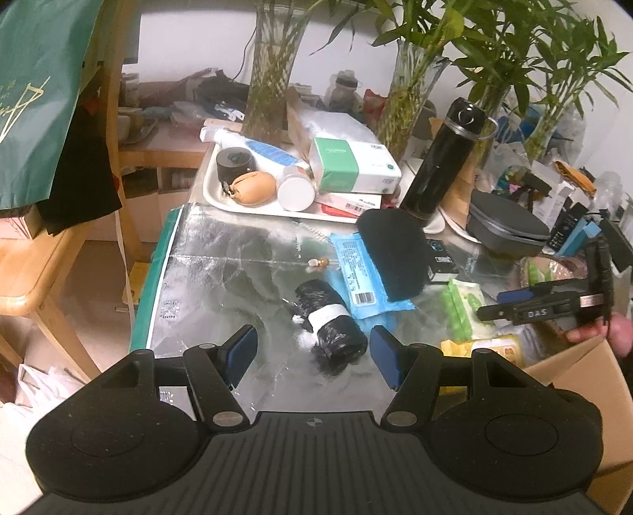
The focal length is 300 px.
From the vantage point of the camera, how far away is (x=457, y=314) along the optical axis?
15.21 inches

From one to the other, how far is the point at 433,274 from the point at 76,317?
37.43 inches

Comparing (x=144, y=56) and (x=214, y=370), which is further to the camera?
(x=144, y=56)

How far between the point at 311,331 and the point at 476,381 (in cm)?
25.8

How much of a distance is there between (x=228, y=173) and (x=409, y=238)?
0.923ft

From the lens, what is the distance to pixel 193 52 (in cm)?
74.5

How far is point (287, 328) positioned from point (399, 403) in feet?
0.845

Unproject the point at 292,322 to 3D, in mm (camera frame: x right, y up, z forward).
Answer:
(-23, -64, 321)

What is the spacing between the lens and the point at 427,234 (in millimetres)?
508

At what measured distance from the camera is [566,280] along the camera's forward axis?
0.998 ft

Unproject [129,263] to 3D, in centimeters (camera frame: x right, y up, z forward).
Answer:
(-49.9, 0.3, 68.0)

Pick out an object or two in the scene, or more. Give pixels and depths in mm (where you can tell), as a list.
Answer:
- blue flat packet (362, 277): 355 mm
- green-and-white carton (352, 170): 419 mm
- white band (324, 315)

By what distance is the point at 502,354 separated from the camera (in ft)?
0.978

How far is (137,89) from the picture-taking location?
694 mm

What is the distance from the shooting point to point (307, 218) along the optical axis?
443mm

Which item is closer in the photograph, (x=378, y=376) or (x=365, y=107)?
(x=378, y=376)

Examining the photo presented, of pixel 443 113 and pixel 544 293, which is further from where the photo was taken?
pixel 443 113

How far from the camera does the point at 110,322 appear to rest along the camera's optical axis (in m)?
0.693
